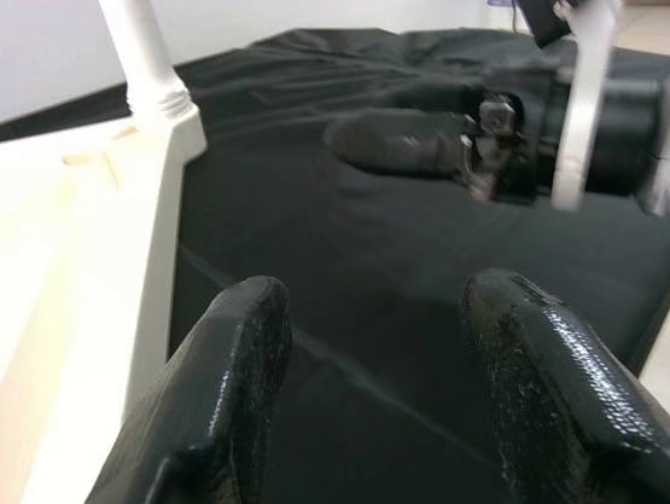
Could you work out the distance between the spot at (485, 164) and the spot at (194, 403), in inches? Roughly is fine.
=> Best guess: 6 in.
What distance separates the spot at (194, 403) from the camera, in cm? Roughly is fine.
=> I'd estimate 6 cm.
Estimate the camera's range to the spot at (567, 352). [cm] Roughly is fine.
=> 7 cm, roughly.
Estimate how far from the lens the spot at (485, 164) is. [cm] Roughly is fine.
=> That's 19 cm.
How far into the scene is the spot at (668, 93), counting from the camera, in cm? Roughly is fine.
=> I'd estimate 17 cm.
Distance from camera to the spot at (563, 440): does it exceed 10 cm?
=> No
